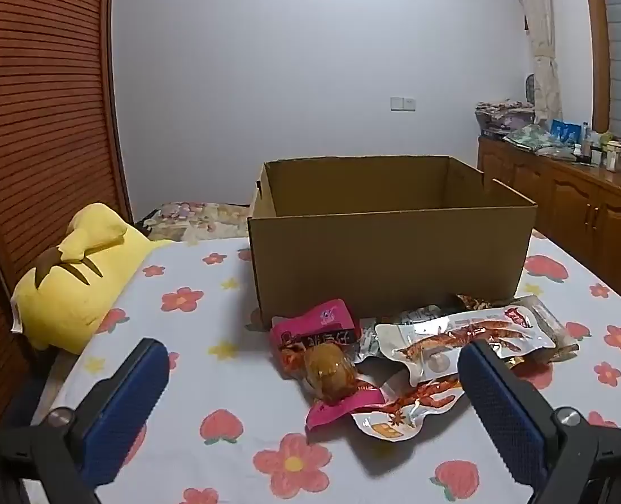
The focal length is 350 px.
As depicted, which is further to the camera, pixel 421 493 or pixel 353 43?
pixel 353 43

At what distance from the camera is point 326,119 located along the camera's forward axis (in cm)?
206.5

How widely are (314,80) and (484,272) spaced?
6.367 ft

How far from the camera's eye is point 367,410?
0.770 feet

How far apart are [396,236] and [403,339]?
9.3 centimetres

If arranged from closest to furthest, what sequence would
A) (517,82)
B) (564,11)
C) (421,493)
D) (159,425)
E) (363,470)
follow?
(421,493) < (363,470) < (159,425) < (564,11) < (517,82)

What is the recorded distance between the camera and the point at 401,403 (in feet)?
0.793

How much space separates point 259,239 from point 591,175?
158.4 cm

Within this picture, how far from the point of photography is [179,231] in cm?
123.0

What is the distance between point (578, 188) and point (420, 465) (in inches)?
63.60

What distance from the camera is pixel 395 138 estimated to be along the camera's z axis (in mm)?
2141

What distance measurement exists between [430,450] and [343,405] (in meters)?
0.075

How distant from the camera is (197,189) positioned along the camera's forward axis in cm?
220.6

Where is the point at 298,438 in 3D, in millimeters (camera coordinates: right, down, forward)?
(-9, 140, 234)

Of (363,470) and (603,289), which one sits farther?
(603,289)

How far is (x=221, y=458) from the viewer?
0.216 meters

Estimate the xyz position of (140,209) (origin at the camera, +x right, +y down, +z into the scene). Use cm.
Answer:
(-119.7, -29.5, 223.2)

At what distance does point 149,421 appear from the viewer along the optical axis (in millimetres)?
239

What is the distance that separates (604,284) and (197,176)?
7.278ft

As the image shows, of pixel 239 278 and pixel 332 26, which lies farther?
pixel 332 26

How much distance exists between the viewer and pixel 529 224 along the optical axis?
31.8cm

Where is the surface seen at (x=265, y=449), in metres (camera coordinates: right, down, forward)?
(-0.034, 0.145, 0.224)

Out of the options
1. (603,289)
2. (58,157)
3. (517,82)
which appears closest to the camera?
(603,289)
